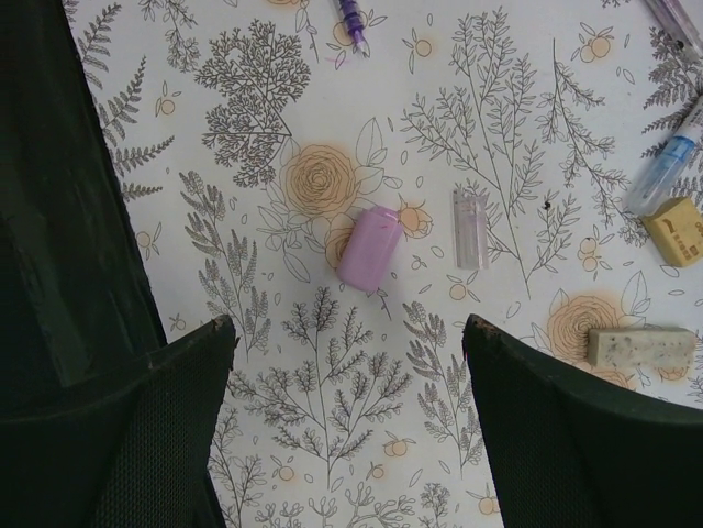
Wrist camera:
### Looking at the picture, what's the actual width of the pink highlighter in centimeters?
2.3 cm

### I want to know how far the purple pen seen at (357,32) is from the camera. (Unit: centimeters)
21.8 cm

### Need to know how long the pink highlighter is before moving on. (Unit: centimeters)
4.4 cm

